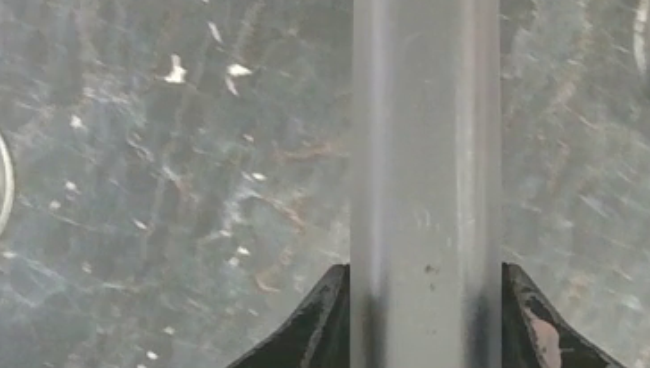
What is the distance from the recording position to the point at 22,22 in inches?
12.79

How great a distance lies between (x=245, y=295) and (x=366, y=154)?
0.210 m

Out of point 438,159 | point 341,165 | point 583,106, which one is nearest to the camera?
point 438,159

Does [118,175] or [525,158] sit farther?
[118,175]

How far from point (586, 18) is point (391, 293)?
0.200m

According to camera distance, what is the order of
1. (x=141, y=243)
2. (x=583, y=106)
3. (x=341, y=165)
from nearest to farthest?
(x=583, y=106) < (x=341, y=165) < (x=141, y=243)

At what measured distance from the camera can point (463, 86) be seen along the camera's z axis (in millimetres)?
122

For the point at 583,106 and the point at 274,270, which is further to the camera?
the point at 274,270

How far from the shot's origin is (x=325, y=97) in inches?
12.06

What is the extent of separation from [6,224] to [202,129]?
9.3 centimetres

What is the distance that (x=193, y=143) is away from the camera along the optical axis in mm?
319

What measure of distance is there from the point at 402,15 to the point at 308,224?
0.645 ft

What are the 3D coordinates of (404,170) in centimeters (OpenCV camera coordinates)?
(1.3, -0.2, 12.2)

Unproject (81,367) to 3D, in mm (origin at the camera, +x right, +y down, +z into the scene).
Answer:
(-101, 77, 343)

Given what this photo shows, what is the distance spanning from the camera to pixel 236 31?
30.9 centimetres

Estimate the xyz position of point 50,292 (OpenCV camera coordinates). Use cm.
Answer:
(-11.2, 4.5, 34.1)

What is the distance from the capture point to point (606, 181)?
290 millimetres

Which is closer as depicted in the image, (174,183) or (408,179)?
(408,179)

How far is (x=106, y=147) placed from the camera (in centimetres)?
32.6

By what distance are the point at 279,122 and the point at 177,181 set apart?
4.8 cm

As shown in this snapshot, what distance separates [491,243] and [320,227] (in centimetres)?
19.4

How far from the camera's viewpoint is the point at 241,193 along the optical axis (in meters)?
0.319

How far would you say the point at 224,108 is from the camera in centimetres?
31.4
